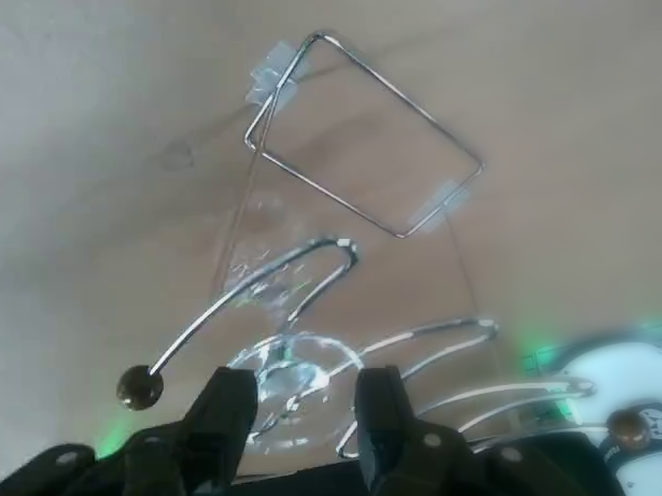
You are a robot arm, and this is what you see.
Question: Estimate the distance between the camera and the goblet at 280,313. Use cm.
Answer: Somewhere near 54.3 cm.

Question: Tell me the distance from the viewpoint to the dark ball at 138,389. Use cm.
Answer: Somewhere near 18.6 cm.

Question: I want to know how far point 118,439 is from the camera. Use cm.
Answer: About 80.2 cm.

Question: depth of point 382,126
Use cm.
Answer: Approximately 36.9 cm.

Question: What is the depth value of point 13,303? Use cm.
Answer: Roughly 52.8 cm from the viewpoint.

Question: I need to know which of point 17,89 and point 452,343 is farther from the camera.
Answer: Point 452,343, by depth.

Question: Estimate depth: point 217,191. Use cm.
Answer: Point 217,191 sits about 41.4 cm away.

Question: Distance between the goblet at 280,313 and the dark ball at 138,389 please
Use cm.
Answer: Close to 35.8 cm.

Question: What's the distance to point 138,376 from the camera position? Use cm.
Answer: Around 18.7 cm.

